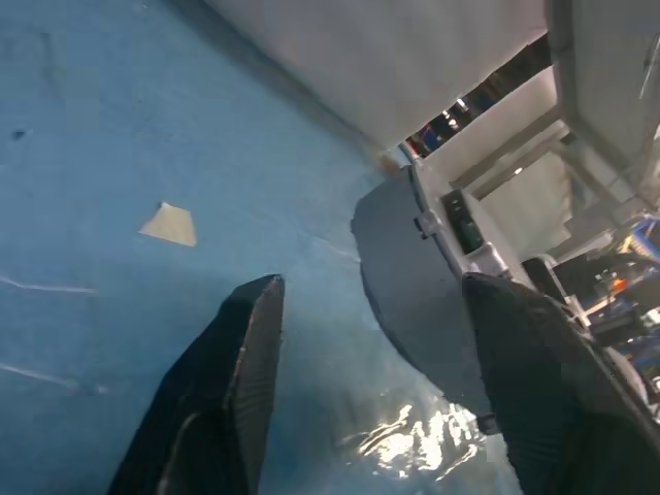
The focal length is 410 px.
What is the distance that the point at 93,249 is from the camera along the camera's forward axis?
5.81 inches

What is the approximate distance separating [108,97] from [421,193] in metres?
0.20

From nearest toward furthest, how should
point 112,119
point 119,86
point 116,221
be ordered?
1. point 116,221
2. point 112,119
3. point 119,86

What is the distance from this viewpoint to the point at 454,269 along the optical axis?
10.5cm

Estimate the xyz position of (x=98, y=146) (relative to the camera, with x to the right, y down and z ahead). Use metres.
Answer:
(-0.109, -0.049, 0.188)

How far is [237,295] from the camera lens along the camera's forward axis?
0.289ft

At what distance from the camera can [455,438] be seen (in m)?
0.29

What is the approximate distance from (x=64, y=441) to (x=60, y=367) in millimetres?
21

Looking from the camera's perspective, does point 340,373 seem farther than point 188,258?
Yes

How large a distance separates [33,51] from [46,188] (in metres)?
0.10

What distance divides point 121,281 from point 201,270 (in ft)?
0.14

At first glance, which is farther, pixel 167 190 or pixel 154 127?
pixel 154 127

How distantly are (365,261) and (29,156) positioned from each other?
136 millimetres

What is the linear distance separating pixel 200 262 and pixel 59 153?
7.4 cm

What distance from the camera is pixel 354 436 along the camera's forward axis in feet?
0.66

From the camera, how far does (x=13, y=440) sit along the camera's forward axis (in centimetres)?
9.5

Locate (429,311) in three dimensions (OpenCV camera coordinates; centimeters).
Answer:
(2.7, 1.6, 10.9)

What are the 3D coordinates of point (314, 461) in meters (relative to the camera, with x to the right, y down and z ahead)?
(-0.007, 0.088, 0.168)

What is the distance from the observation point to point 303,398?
189 mm

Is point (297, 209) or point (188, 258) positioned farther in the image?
point (297, 209)

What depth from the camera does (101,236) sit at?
0.15 meters

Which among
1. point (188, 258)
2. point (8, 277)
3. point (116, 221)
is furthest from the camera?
point (188, 258)

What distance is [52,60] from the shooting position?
0.662 ft
